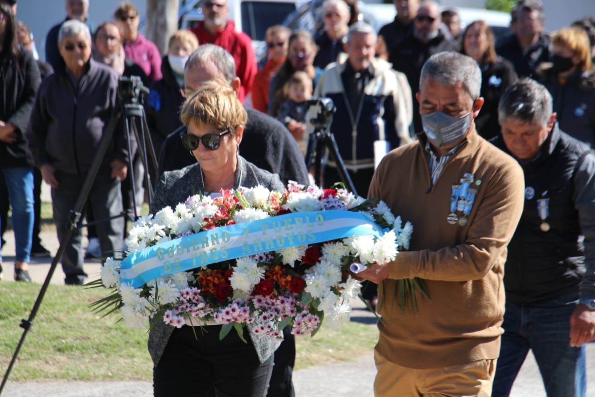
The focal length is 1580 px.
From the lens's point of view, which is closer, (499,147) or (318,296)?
(318,296)

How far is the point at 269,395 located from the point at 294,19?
19.5m

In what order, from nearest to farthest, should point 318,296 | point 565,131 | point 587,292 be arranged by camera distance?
point 318,296 → point 587,292 → point 565,131

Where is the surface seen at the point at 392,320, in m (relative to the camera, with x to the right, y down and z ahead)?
(0.38, 0.49, 6.37)

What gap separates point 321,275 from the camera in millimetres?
5723

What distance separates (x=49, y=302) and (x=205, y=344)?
631cm

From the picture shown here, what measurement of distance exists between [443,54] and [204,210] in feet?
3.64

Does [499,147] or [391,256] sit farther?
[499,147]

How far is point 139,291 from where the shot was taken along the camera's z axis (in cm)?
590

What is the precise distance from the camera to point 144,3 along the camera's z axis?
1238 inches

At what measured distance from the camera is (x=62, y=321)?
11937 mm

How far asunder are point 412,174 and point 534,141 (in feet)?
4.76

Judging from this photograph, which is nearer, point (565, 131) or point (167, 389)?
point (167, 389)

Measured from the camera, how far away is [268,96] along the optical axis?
18.7 metres

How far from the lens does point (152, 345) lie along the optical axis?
6.50 m

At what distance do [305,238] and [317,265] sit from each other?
135 mm

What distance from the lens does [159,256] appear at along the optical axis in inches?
233

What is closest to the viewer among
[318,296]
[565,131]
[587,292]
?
[318,296]

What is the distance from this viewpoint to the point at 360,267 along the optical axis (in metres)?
5.76

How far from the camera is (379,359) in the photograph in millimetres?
6590

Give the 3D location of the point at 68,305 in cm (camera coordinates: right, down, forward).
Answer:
(-182, 84, 1250)

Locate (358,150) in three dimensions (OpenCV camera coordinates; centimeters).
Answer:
(55, -43, 1419)

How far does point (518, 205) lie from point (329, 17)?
42.5 ft
